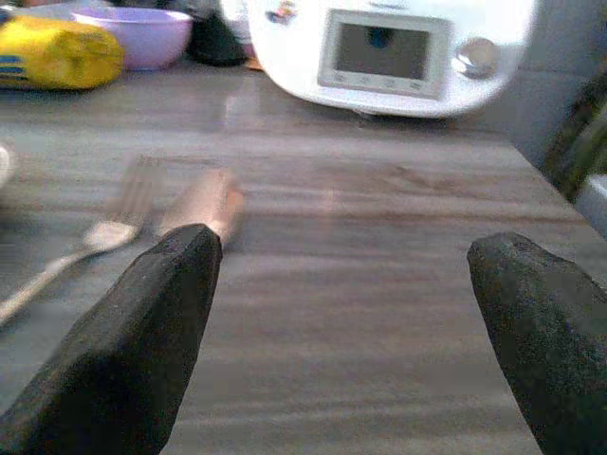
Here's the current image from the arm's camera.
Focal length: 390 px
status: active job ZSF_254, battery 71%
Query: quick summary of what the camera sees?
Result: A wood-grain table with a fork and a small tan object on the left, a yellow item and a purple bowl behind, and a white device with a screen and knob at the back.
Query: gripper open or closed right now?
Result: The gripper is open, with its jaws apart and nothing held between them.
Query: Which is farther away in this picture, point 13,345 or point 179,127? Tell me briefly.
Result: Farther: point 179,127
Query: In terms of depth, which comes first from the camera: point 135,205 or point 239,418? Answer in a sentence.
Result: Point 239,418 is nearer.
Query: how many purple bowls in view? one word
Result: One
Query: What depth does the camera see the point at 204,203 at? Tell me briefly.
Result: Roughly 21.2 centimeters from the viewpoint.
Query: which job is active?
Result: The active job is ZSF_254.
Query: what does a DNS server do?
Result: It translates domain names into IP addresses.
